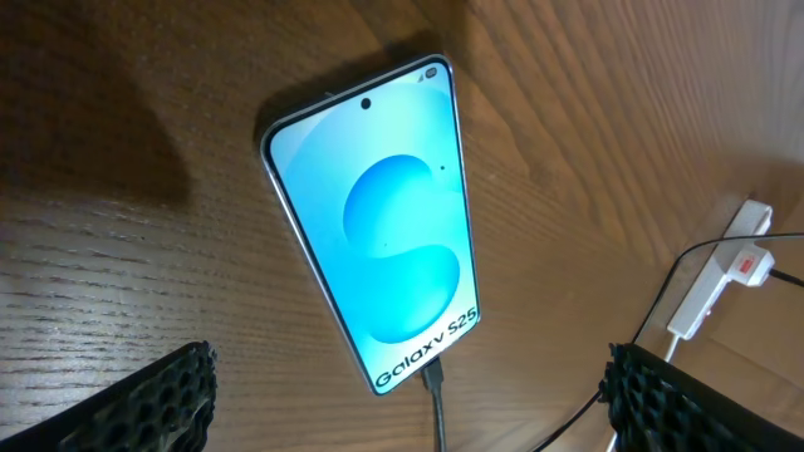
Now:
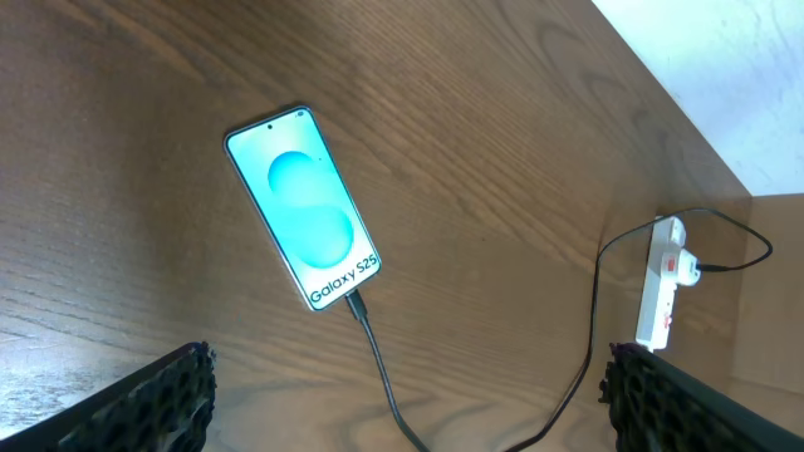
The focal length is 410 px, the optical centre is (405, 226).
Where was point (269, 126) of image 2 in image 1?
[365, 101]
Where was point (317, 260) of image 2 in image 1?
[395, 332]
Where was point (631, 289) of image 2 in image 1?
[688, 279]
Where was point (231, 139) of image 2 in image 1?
[278, 139]
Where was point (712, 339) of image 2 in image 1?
[716, 311]
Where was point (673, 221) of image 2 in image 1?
[767, 211]
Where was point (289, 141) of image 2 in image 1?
[396, 134]
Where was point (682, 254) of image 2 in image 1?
[765, 258]
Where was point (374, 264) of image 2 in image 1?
[472, 319]
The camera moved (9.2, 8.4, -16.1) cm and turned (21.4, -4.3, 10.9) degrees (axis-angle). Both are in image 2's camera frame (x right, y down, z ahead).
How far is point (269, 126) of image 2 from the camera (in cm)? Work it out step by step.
Match in image 1: (365, 101)
Lens distortion: small
With the camera's turn undone = (365, 101) rotated by (-21.4, 4.3, -10.9) degrees = (389, 264)
Parallax in y = 264 - 126 = 138 px
Pixels from centre = 264 - 226 = 38 px
Depth = (focal length * move down - pixels from centre * move ahead) / parallax = (410 * 8.4 - 38 * (-16.1)) / 138 = (3444 - (-611.8)) / 138 = 4055.8 / 138 = 29.4 cm
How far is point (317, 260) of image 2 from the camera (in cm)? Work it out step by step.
Match in image 1: (395, 332)
Lens distortion: small
With the camera's turn undone = (395, 332) rotated by (-21.4, 4.3, -10.9) degrees = (468, 519)
Parallax in y = 519 - 260 = 259 px
Pixels from centre = 519 - 226 = 293 px
Depth = (focal length * move down - pixels from centre * move ahead) / parallax = (410 * 8.4 - 293 * (-16.1)) / 259 = (3444 - (-4717.3)) / 259 = 8161.3 / 259 = 31.5 cm
